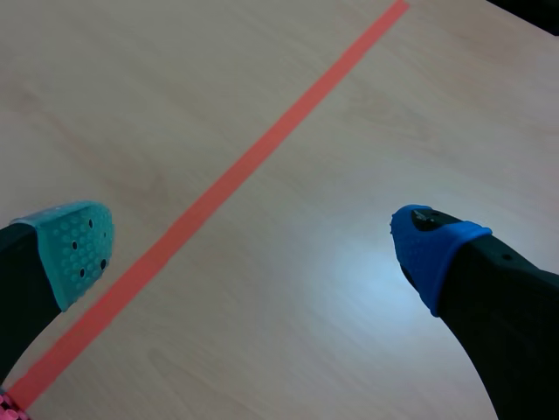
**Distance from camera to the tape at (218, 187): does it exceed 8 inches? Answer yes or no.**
Yes.

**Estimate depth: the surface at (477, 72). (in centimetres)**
42.3 centimetres.

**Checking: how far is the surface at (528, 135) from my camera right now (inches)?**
15.3 inches.

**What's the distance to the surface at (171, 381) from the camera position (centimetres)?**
25.8 centimetres.

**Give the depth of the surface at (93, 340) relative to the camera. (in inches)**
10.4 inches.

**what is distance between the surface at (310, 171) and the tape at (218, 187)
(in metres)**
0.092 metres.

